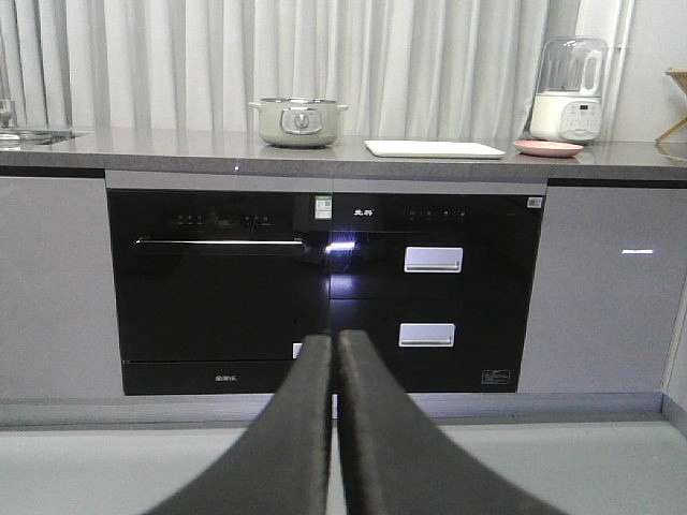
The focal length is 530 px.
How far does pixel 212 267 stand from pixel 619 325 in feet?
3.964

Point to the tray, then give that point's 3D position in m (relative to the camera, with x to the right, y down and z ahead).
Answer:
(435,148), at (0.318, -0.262, 1.598)

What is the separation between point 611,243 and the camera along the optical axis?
4.946 ft

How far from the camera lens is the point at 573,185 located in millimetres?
1453

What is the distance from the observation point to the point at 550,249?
1.504 meters

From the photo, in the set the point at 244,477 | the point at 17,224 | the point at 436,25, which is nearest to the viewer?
the point at 244,477

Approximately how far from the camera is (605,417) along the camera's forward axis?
1.694 m

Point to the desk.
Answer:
(162, 143)

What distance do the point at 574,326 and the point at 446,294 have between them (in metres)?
0.409

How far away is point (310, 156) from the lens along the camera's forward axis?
4.756 feet

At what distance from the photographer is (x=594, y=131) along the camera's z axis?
1836mm

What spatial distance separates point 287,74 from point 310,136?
0.520m

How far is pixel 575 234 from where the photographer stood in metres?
1.495

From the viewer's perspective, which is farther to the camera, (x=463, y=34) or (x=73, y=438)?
(x=463, y=34)

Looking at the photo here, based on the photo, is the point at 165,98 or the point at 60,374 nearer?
the point at 60,374

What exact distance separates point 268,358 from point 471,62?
1.258 meters

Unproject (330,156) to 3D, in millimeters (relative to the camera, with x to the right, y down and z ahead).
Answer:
(1, -219, 1463)

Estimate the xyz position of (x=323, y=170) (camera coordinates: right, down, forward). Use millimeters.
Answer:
(-16, -172, 1388)

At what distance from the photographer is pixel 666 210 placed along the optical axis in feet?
4.881
